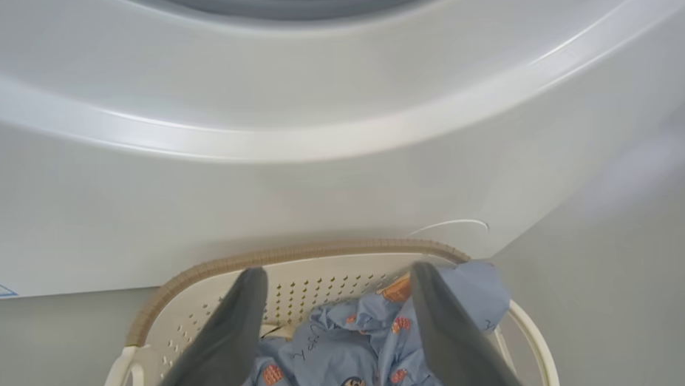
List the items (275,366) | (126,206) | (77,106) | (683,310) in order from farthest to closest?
(683,310), (275,366), (126,206), (77,106)

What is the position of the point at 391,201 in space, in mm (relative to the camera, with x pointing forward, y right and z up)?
(286, 38, -7)

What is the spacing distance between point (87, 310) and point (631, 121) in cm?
48.0

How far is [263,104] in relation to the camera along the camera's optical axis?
0.668 ft

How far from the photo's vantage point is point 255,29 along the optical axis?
0.547 ft

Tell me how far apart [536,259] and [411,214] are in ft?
0.904

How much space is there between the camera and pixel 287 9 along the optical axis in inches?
6.59

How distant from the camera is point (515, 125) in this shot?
0.762ft

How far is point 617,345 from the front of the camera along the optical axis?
43.3 centimetres

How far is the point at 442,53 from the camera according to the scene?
0.197m

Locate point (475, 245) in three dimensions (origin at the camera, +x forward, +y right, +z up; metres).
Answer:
(0.402, 0.147, -0.058)

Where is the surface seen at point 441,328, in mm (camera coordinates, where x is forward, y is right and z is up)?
(81, 22, -30)

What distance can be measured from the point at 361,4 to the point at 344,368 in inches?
10.61

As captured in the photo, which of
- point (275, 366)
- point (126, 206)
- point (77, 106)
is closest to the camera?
point (77, 106)

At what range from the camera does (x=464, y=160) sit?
0.255 meters

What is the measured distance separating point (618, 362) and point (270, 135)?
1.603 feet

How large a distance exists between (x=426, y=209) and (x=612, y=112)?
14.5cm

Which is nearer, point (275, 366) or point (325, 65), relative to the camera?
point (325, 65)

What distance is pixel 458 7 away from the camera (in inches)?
6.97

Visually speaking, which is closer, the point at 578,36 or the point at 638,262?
the point at 578,36

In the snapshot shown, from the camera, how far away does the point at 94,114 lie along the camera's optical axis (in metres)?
0.183

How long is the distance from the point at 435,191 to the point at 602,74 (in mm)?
129

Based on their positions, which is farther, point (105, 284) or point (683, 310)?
point (683, 310)
